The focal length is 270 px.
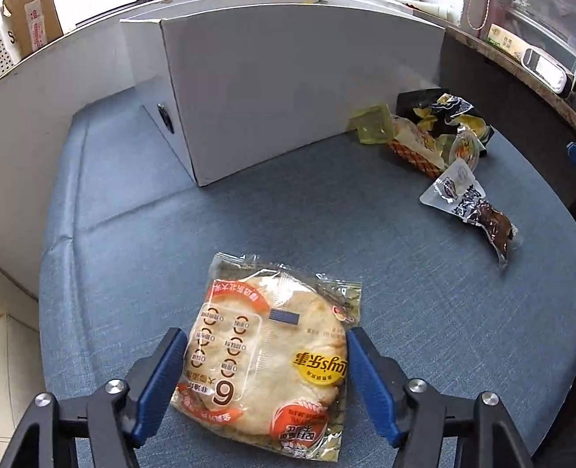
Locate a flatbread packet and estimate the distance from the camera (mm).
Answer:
(272, 361), 104 mm

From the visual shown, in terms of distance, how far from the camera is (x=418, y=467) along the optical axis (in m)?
0.04

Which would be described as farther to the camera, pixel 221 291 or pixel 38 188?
pixel 38 188

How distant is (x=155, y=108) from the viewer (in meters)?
0.20

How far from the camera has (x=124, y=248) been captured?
152 millimetres

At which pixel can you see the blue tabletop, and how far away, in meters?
[316, 228], 0.169 meters

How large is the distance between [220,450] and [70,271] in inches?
5.83

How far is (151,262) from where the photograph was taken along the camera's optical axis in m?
0.15

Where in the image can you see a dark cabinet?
(506, 87)

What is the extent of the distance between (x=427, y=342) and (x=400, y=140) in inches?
6.12

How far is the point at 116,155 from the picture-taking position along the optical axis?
0.21 meters

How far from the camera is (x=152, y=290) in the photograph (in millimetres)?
138

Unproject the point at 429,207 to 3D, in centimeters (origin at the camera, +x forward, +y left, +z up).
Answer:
(18.9, -10.9, 2.3)

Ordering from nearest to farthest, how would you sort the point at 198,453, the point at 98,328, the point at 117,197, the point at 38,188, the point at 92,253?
the point at 198,453 < the point at 98,328 < the point at 92,253 < the point at 117,197 < the point at 38,188

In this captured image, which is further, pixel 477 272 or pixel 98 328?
pixel 477 272

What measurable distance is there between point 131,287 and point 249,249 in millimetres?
74

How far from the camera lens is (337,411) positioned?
0.10 metres

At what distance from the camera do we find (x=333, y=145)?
0.22m

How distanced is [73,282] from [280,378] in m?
0.14

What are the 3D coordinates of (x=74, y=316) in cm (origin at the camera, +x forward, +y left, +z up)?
(12.2, 12.9, -4.7)
